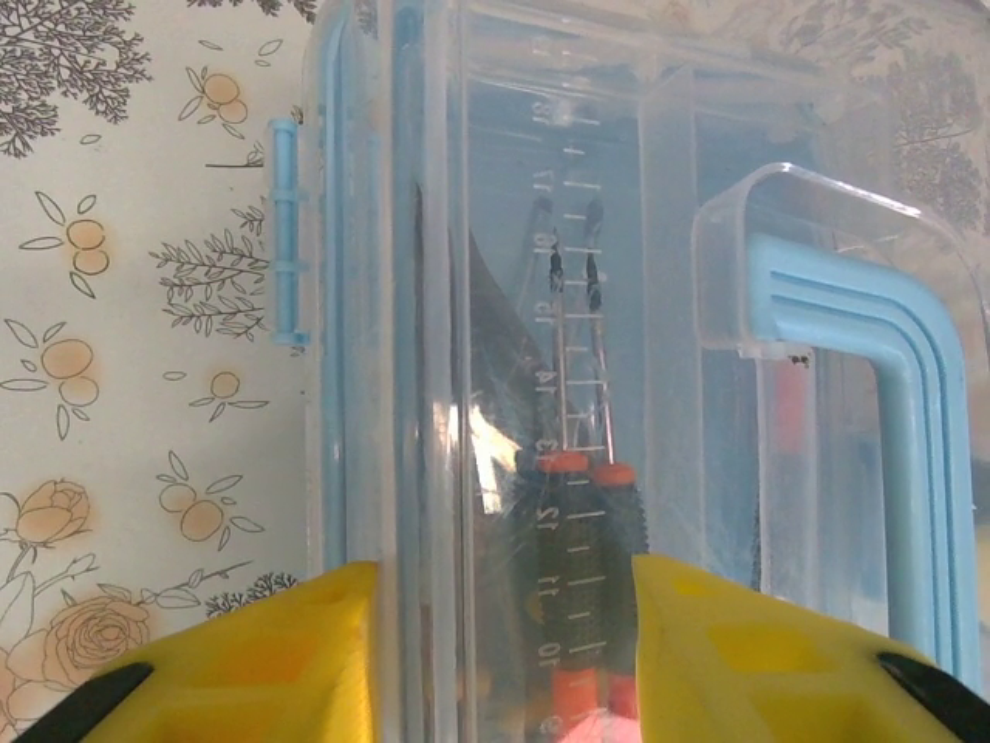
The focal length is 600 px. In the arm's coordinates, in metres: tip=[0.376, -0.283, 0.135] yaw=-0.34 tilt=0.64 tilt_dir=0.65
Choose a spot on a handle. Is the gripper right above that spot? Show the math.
Handle: at (815, 297)
Going straight down, the gripper lands at: (379, 499)
Error right in the image ~ 0.060 m
Error up in the image ~ 0.048 m
Image right, in the arm's axes = (cos(yaw), sin(yaw)) = (cos(-0.34), sin(-0.34)) = (0.943, -0.333)
Image up, in the arm's axes = (-sin(yaw), cos(yaw)) = (0.333, 0.943)
Move = error right * image right + error up * image up = 0.060 * (0.943, -0.333) + 0.048 * (0.333, 0.943) = (0.073, 0.025) m
Target = tip + move = (0.376, -0.283) + (0.073, 0.025) = (0.449, -0.258) m
Length of the move = sqrt(0.073**2 + 0.025**2) = 0.077 m
Lined up (within 0.02 m)? 0.077 >= 0.02, so no
